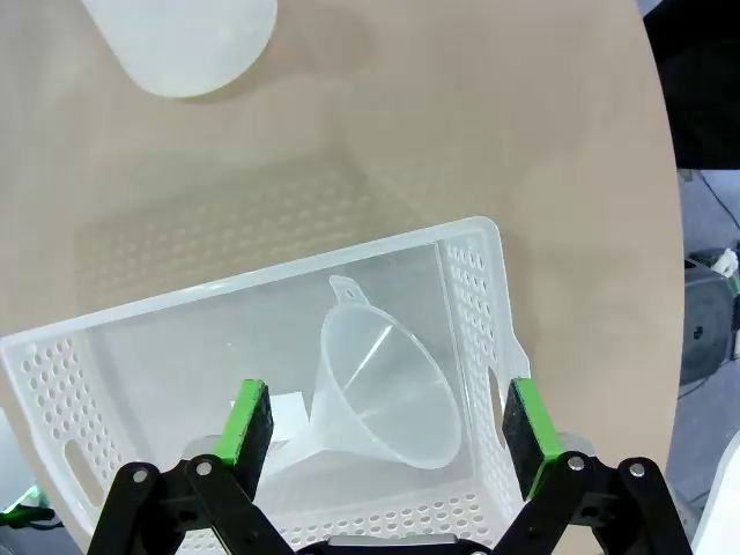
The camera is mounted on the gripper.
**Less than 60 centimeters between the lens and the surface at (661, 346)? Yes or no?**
yes

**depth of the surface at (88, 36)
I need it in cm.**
around 21.3 centimeters

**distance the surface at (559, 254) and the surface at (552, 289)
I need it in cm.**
around 2.4 centimeters

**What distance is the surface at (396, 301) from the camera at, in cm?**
around 26.0 centimeters

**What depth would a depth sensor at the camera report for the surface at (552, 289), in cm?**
around 26.3 centimeters

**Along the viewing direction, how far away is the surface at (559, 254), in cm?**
around 25.9 centimeters

